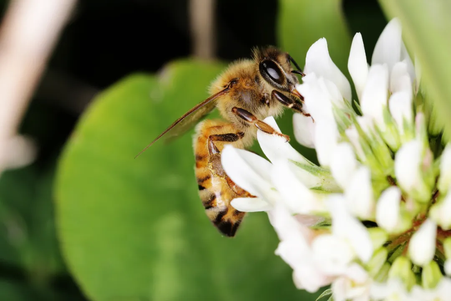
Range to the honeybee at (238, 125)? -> 0.048 m
